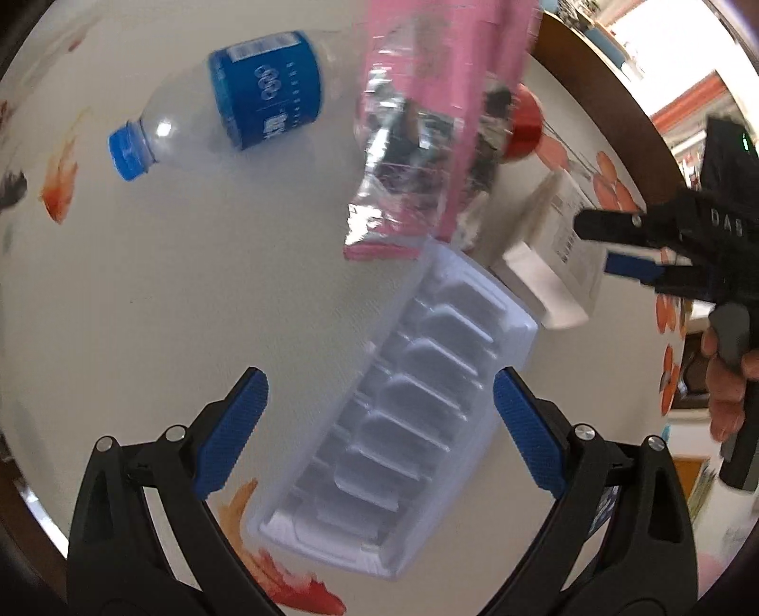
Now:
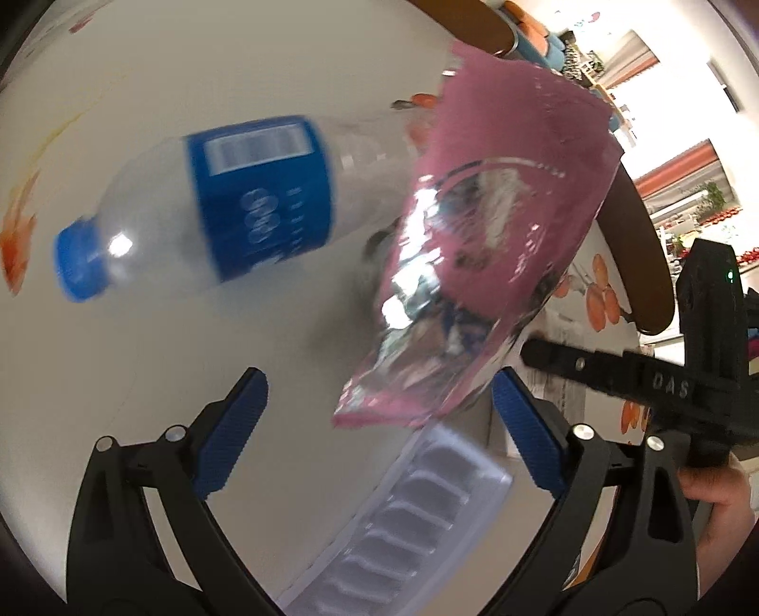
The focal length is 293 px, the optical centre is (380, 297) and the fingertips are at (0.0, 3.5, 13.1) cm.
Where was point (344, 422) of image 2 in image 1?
[356, 255]
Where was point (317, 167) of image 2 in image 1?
[305, 51]
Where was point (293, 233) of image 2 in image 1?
[293, 94]
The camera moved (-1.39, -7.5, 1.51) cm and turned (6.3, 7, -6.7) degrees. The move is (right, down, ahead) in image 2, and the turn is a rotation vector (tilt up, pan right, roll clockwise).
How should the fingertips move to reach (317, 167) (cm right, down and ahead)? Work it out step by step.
Same point in image 1: (305, 51)
Lens distortion: too large to triangulate
Estimated depth ≈ 11.1 cm
Right of the camera ≈ -2.6 cm
Down from the camera ≈ -5.4 cm
From the fingertips = (right, down, depth) − fingertips = (-2.6, -5.4, 11.1) − (0.0, 3.5, 13.1) = (-2.6, -8.9, -2.0) cm
Between the fingers? no
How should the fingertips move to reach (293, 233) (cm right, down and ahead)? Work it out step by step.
Same point in image 1: (293, 94)
Lens distortion: too large to triangulate
Estimated depth ≈ 11.4 cm
Right of the camera ≈ -3.6 cm
Down from the camera ≈ -2.6 cm
From the fingertips = (right, down, depth) − fingertips = (-3.6, -2.6, 11.4) − (0.0, 3.5, 13.1) = (-3.6, -6.1, -1.7) cm
Between the fingers? no
